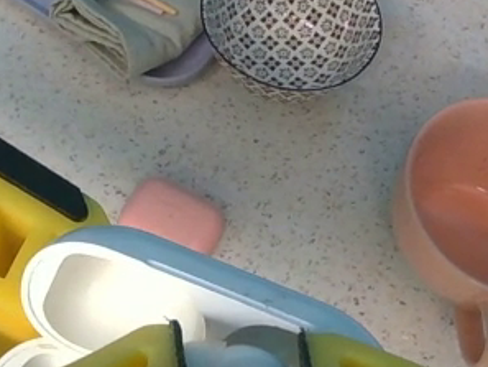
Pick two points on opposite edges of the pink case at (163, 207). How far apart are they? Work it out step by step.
Real size ≈ 5.9 cm
Edge pixels: (130, 196), (223, 228)
Apparent size = √((223 - 130)² + (228 - 196)²) = 98 px
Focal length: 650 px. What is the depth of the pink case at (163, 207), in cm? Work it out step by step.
Depth = focal length × real size / apparent size = 650 × 5.9 / 98 = 39.1 cm
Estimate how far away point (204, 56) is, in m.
0.450
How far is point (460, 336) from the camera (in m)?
0.352
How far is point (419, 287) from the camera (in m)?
0.393
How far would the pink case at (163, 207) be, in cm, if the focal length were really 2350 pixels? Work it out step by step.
Depth = focal length × real size / apparent size = 2350 × 5.9 / 98 = 141.5 cm
